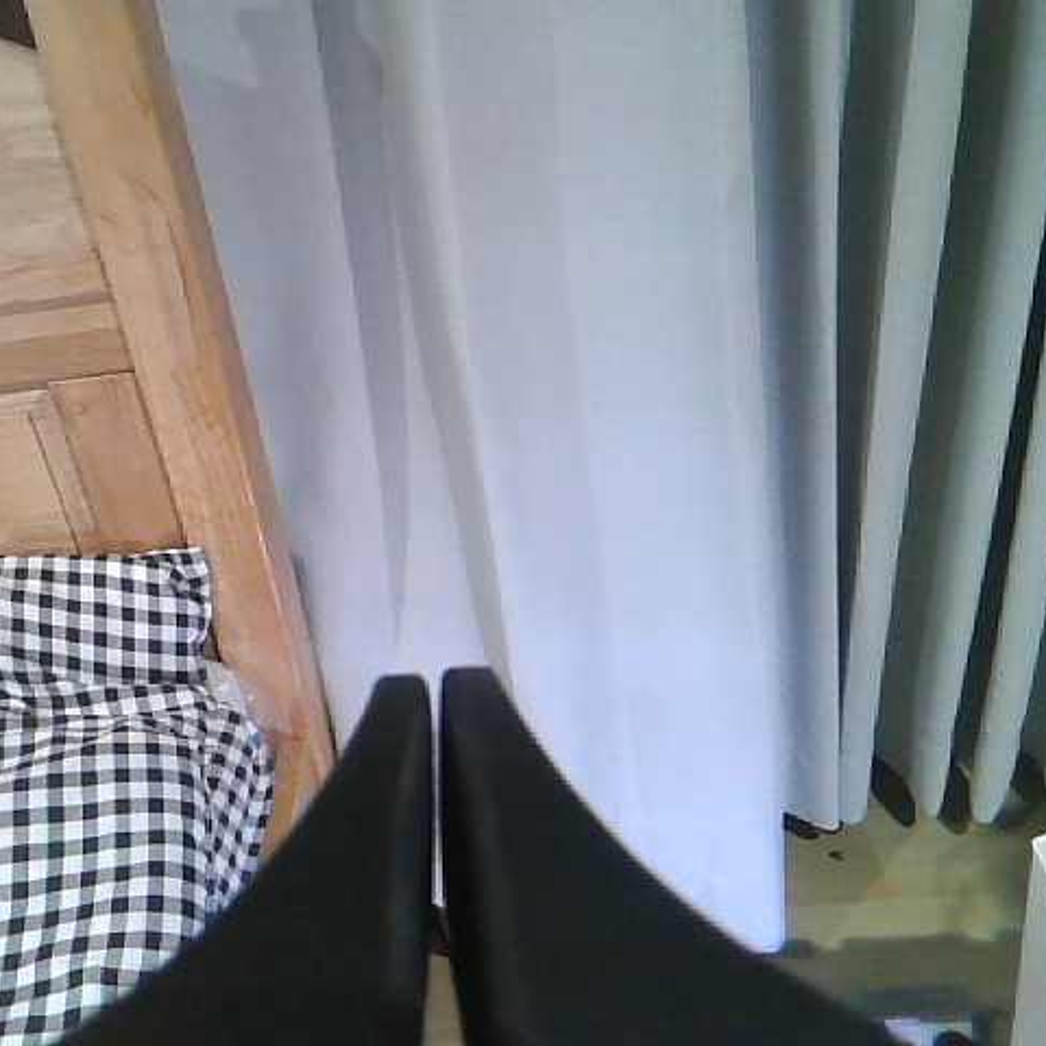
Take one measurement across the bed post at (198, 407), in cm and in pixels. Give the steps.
Actual size ≈ 7.2 cm
Endpoints: (151, 419), (248, 395)
Apparent size = √((248 - 151)² + (419 - 395)²) = 100 px
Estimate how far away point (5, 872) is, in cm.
65.4
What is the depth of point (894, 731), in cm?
123.2
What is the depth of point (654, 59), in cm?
77.0
